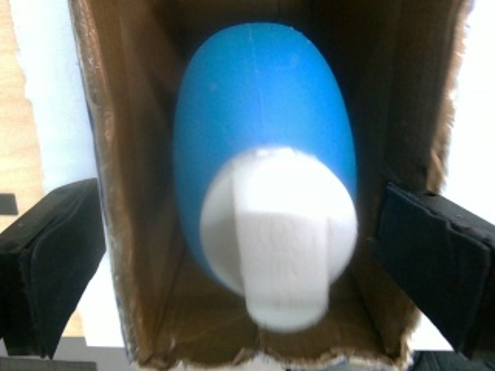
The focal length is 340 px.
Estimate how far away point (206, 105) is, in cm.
8.3
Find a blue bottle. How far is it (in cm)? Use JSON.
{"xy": [266, 158], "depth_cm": 7.1}
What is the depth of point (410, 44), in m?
0.098
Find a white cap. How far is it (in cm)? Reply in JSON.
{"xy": [277, 226], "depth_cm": 7.9}
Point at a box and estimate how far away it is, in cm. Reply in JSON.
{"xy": [387, 40], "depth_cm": 11.2}
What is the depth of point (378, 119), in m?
0.118
